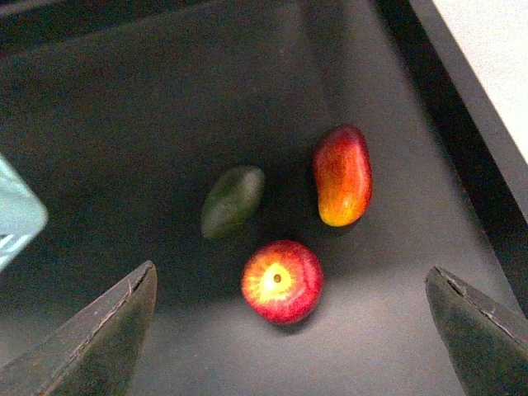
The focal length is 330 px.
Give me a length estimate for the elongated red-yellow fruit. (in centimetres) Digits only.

11.2

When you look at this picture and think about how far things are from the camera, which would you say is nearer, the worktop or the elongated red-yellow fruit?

elongated red-yellow fruit

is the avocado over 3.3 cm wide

yes

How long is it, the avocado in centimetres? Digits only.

9.8

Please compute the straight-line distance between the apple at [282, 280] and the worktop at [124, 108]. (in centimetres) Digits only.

37.8

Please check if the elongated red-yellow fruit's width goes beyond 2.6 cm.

yes

